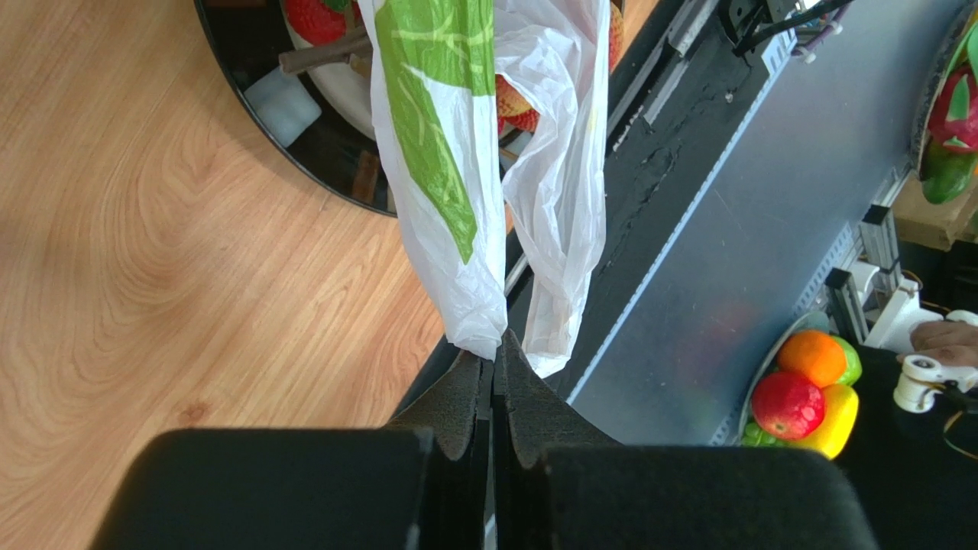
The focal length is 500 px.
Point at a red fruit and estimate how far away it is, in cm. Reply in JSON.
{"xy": [785, 399], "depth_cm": 59.5}
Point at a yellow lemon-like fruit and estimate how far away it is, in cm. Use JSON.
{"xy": [827, 440], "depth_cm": 59.8}
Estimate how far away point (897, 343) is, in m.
0.867
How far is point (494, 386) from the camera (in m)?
0.103
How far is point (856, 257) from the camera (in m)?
0.749
